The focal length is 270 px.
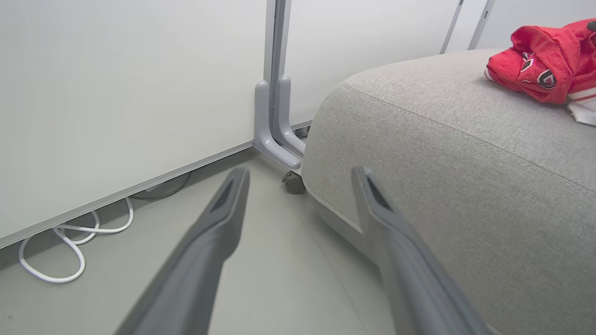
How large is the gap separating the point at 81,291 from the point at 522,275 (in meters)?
0.647

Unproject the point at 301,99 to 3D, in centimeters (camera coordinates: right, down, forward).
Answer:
(1.2, -20.9, 81.9)

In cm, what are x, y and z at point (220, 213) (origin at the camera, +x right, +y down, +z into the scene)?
(-2.3, 1.4, 8.2)

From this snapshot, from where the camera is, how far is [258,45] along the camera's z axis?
607mm

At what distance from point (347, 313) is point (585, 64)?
0.502 meters

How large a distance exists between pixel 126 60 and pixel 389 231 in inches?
20.20

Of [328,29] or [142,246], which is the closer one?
[142,246]

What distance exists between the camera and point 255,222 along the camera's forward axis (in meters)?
0.623

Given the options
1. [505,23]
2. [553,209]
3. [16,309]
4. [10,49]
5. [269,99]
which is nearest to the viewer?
[553,209]

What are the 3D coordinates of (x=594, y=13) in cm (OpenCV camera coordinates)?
(106.9, -55.7, 84.8)

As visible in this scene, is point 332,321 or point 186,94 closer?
point 332,321

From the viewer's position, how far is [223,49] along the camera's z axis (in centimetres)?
55.3

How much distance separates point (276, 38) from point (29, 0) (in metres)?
0.441

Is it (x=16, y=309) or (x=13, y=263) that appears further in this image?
(x=13, y=263)

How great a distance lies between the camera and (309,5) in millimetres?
650

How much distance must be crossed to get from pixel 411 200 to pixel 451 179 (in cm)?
6.3

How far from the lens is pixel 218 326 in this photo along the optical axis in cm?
44.3

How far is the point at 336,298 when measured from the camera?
19.65 inches

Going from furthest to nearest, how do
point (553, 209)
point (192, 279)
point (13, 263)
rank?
point (13, 263)
point (553, 209)
point (192, 279)

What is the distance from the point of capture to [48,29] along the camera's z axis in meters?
0.351

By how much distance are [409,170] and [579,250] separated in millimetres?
188

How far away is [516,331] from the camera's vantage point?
0.317m

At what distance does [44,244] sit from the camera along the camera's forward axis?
519 millimetres
